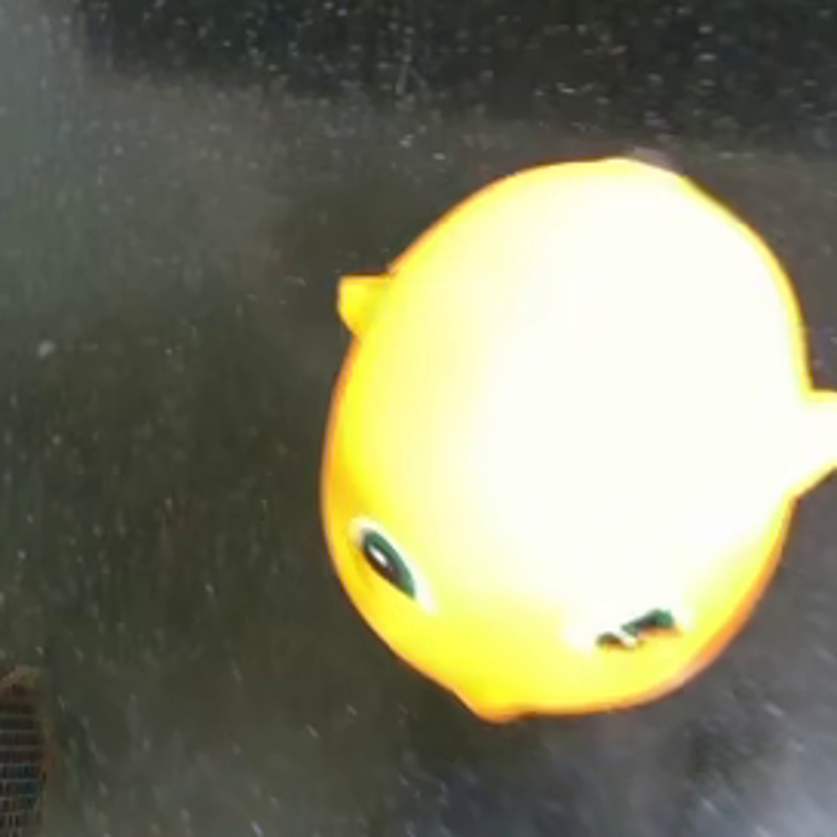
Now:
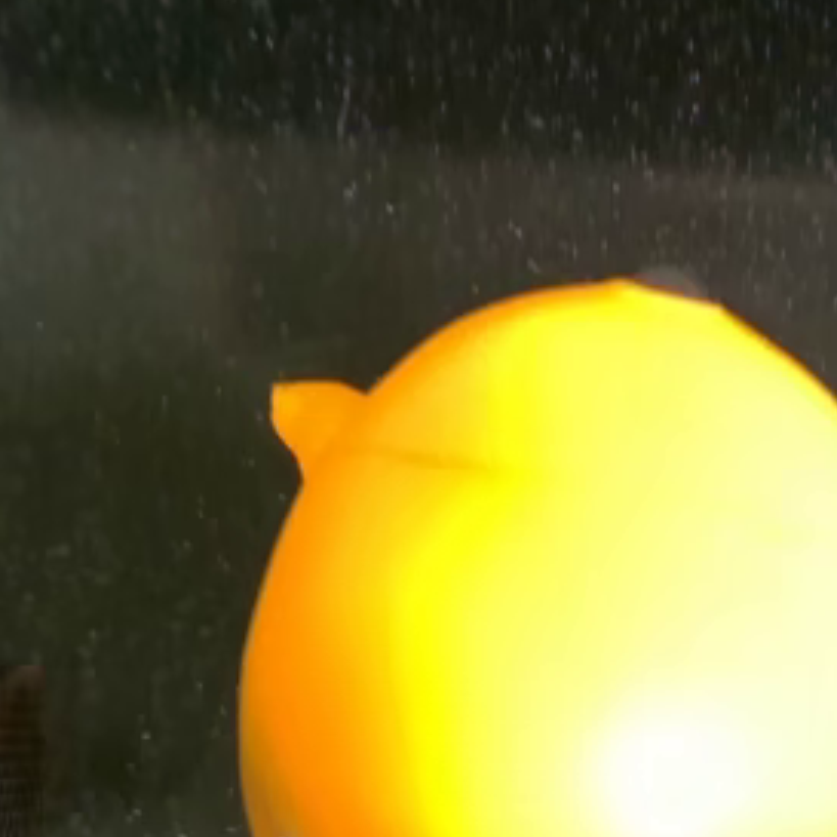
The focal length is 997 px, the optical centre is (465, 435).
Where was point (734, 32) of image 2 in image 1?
[745, 19]
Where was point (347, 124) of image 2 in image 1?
[406, 84]
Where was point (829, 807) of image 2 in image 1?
moved
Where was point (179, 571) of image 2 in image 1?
[243, 450]
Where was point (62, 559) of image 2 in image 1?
[145, 436]
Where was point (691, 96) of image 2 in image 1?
[703, 72]
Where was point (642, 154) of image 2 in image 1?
[658, 120]
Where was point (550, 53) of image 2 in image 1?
[584, 31]
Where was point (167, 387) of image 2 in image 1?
[240, 297]
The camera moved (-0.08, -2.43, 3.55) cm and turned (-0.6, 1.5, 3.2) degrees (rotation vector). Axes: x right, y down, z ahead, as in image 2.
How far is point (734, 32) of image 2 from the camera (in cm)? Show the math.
Match in image 1: (745, 19)
Lens distortion: small
With the camera's turn undone = (745, 19) rotated by (0.6, -1.5, -3.2) degrees = (694, -5)
Parallax in x = 694 - 734 = -40 px
Pixels from centre = 694 - 465 = 229 px
Depth = (focal length × move right - pixels from centre × move ahead) / parallax = (997 × (-0.08) - 229 × 3.55) / (-40) = (-79.76 - 812.95) / (-40) = -892.71 / (-40) = 22.3 cm
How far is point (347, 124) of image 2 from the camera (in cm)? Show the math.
Match in image 1: (406, 84)
Lens distortion: small
With the camera's turn undone = (406, 84) rotated by (0.6, -1.5, -3.2) degrees = (360, 76)
Parallax in y = 76 - 124 = -48 px
Pixels from centre = 76 - 435 = -359 px
Depth = (focal length × move down - pixels from centre × move ahead) / parallax = (997 × (-2.43) - (-359) × 3.55) / (-48) = (-2422.71 - (-1274.45)) / (-48) = -1148.26 / (-48) = 23.9 cm
